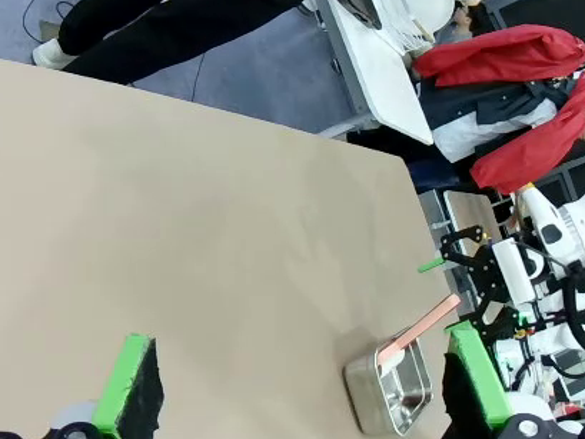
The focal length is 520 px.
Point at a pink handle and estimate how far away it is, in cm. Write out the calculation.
Location: (451, 301)
Edges: (377, 361), (458, 296)
Size in the image = sqrt((458 - 377)**2 + (361 - 296)**2) = 104 px
True size ~ 13.8 cm
Depth = focal length * true size / size in the image = 520 * 13.8 / 104 = 69.0 cm
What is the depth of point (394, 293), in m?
0.912
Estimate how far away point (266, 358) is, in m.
0.544
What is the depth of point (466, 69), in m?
1.974
